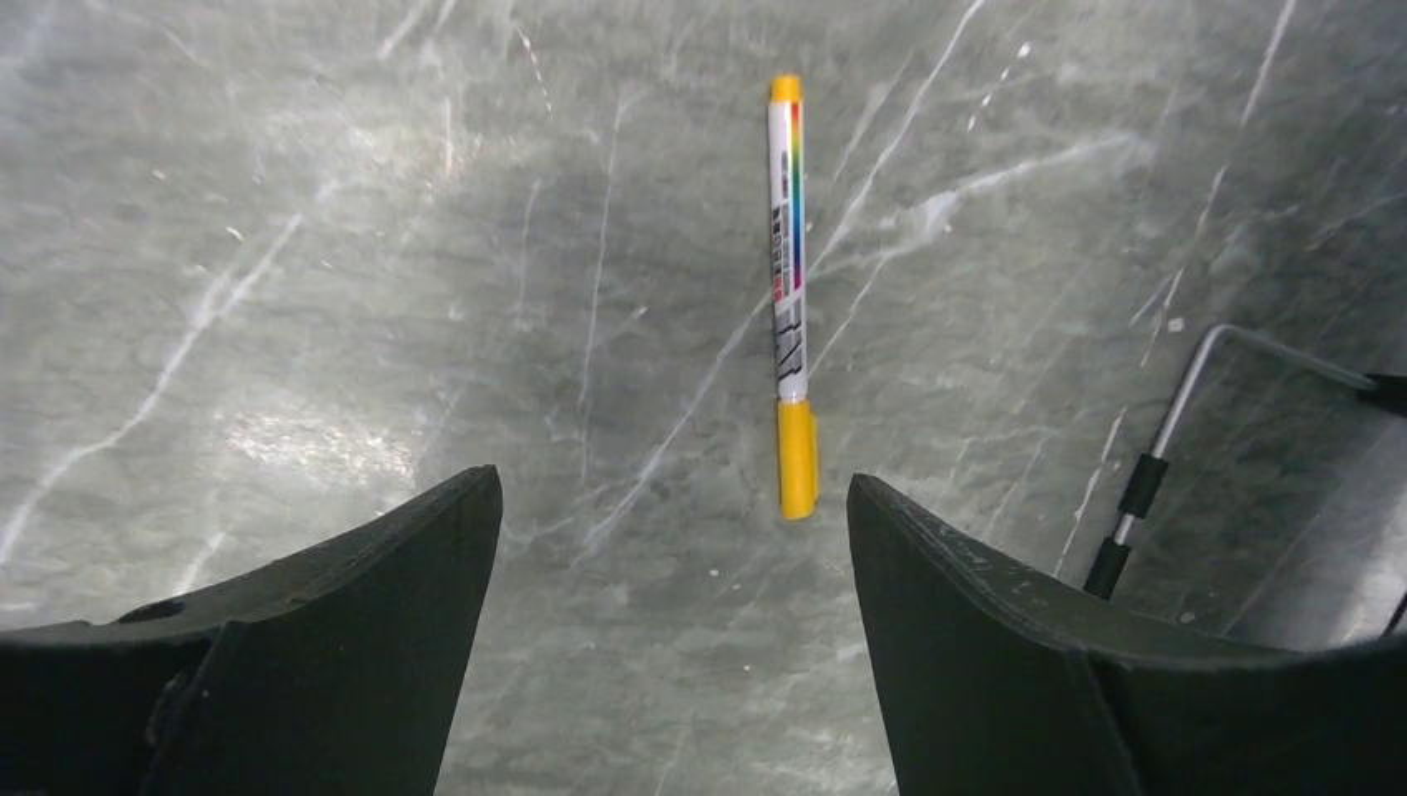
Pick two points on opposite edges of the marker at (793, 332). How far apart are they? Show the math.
Real size ~ 14.4 cm
Edge pixels: (784, 75), (800, 517)
Size in the image = sqrt((800 - 784)**2 + (517 - 75)**2) = 442 px
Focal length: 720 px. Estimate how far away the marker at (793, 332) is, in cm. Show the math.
Depth = focal length * real size / size in the image = 720 * 14.4 / 442 = 23.5 cm
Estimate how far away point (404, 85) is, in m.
0.197
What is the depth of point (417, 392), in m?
0.219
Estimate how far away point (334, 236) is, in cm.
20.2
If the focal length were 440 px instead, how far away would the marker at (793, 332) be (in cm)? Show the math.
Depth = focal length * real size / size in the image = 440 * 14.4 / 442 = 14.3 cm
